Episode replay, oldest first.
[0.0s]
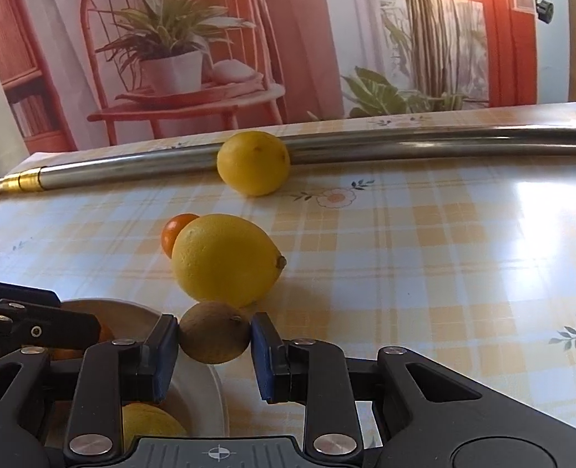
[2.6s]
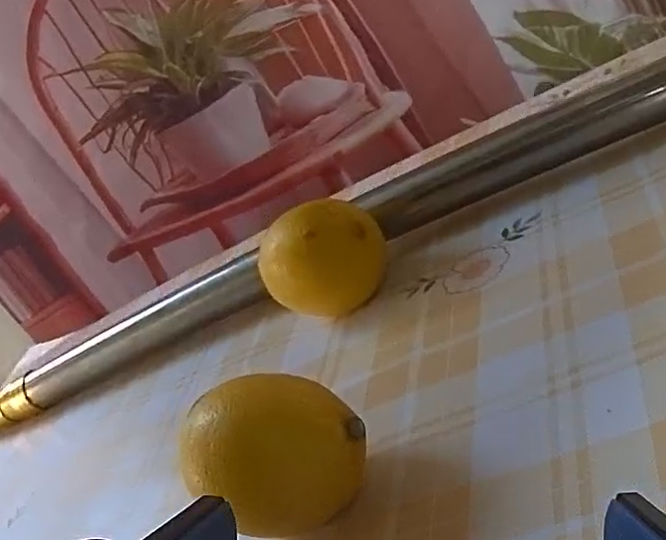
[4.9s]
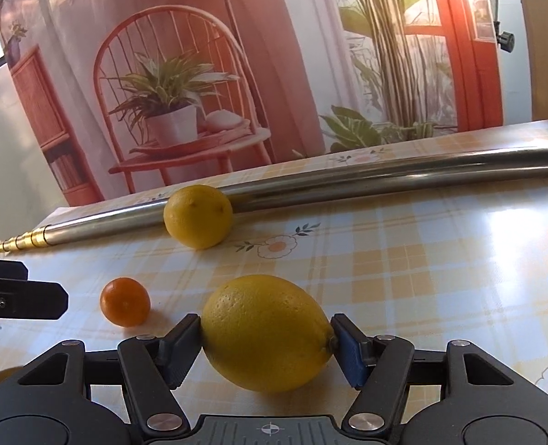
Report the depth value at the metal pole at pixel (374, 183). ~27.7 cm
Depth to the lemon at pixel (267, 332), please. ~11.6 cm
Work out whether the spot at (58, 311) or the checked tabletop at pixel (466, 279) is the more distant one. the checked tabletop at pixel (466, 279)
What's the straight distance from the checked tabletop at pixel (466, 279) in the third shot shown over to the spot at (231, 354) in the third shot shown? ~14.5 cm
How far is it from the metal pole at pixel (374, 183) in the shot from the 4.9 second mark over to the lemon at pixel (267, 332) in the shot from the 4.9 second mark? ~19.6 cm
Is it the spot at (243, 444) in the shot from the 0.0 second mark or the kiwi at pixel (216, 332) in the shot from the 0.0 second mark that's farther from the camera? the kiwi at pixel (216, 332) in the shot from the 0.0 second mark
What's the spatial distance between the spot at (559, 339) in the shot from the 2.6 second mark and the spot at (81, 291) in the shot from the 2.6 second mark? ~91.8 cm
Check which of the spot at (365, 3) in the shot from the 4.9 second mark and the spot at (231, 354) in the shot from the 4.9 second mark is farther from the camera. the spot at (365, 3) in the shot from the 4.9 second mark
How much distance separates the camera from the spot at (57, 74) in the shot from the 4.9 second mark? ~73.2 cm
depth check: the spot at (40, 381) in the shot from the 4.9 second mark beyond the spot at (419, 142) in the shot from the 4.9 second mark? nope
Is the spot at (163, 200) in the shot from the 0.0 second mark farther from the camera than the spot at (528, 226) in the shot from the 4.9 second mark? yep
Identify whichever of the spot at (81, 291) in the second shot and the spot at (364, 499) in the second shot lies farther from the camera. the spot at (81, 291) in the second shot
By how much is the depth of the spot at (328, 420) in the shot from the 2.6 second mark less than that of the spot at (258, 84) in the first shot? 55.2 cm
